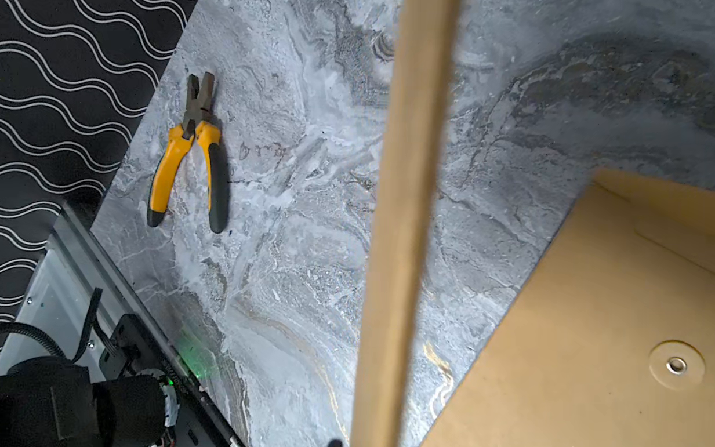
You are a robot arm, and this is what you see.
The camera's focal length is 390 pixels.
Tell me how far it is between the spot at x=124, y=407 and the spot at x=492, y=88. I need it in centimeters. 37.6 centimeters
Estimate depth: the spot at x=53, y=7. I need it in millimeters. 414 millimeters
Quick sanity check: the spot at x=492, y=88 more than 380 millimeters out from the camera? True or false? False
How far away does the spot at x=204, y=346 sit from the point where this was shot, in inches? 14.6 inches
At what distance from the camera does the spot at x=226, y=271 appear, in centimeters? 37.2 centimeters
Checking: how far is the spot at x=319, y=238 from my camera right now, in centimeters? 33.0 centimeters
